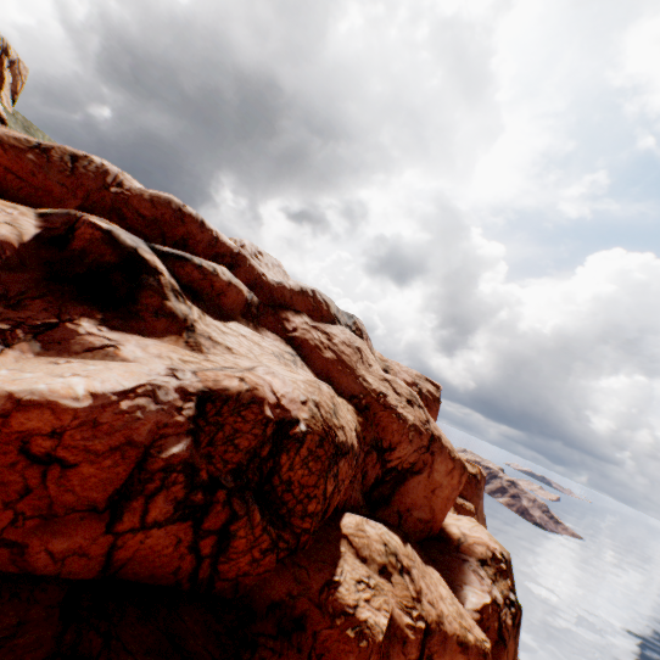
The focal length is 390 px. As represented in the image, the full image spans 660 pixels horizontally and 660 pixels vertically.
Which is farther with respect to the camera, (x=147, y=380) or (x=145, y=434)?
(x=147, y=380)

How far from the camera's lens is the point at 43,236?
70.5 ft

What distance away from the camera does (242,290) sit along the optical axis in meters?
28.3

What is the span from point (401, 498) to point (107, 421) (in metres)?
26.6

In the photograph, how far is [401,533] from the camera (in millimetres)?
25353

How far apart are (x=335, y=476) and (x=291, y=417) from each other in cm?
431

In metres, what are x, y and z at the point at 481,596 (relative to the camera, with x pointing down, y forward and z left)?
(20.33, 28.97, -11.59)

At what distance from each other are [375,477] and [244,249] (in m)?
25.2

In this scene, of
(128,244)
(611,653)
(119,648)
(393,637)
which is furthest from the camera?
(611,653)

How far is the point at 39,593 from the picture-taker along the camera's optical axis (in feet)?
40.5

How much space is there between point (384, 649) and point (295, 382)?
13.4m

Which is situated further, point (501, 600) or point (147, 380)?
point (501, 600)

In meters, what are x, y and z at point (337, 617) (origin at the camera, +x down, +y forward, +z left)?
(13.04, 17.32, -0.38)

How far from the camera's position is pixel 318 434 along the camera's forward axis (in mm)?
19042

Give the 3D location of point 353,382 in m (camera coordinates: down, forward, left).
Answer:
(4.34, 31.27, -1.96)

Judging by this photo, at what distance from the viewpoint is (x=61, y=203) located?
2660cm

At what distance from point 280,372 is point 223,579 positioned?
9.98m

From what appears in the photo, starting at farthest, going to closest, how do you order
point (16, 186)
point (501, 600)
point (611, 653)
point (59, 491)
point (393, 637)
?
point (611, 653) > point (501, 600) > point (16, 186) > point (393, 637) > point (59, 491)

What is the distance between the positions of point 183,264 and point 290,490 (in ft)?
50.9

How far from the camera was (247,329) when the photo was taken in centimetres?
2787

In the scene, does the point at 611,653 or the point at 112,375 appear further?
the point at 611,653

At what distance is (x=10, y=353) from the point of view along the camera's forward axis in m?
15.9

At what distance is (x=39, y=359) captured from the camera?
16331 millimetres
